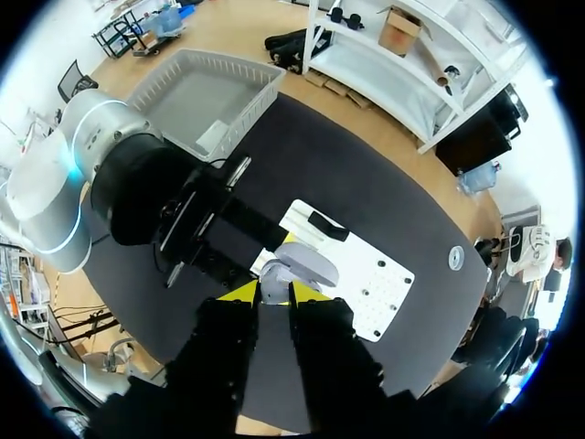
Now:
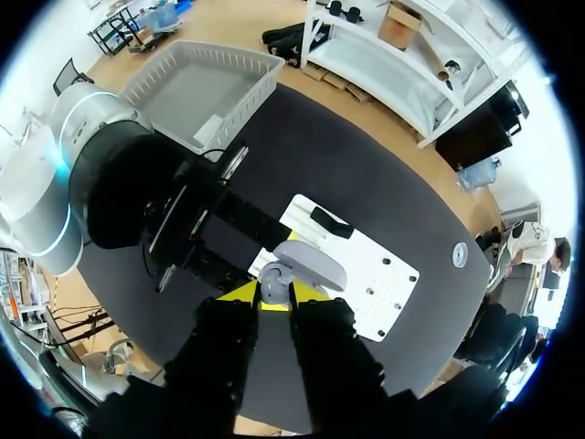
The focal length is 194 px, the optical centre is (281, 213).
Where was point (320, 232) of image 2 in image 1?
[317, 235]
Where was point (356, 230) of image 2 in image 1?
[351, 234]
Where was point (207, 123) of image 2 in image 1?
[211, 128]
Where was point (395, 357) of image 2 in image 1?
[391, 357]
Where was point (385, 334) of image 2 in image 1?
[381, 334]
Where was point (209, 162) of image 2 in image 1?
[214, 169]
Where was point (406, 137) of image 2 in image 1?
[406, 143]
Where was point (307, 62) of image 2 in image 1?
[309, 69]
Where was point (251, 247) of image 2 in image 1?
[253, 247]
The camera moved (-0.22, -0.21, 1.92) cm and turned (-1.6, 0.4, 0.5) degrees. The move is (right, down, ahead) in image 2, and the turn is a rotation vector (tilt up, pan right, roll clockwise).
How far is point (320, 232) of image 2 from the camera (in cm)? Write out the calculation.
Match in image 1: (317, 235)
Lens distortion: small
With the camera's turn undone = (317, 235) rotated by (1.6, -0.4, -0.5) degrees = (316, 229)
Parallax in x = 316 - 320 = -4 px, too small to triangulate
Depth by eye ≈ 30.7 cm
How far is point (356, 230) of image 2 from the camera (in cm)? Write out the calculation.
Match in image 1: (351, 234)
Lens distortion: small
With the camera's turn undone = (351, 234) rotated by (1.6, -0.4, -0.5) degrees = (349, 228)
Parallax in x = 349 - 356 = -7 px, too small to triangulate
Depth by eye ≈ 31.0 cm
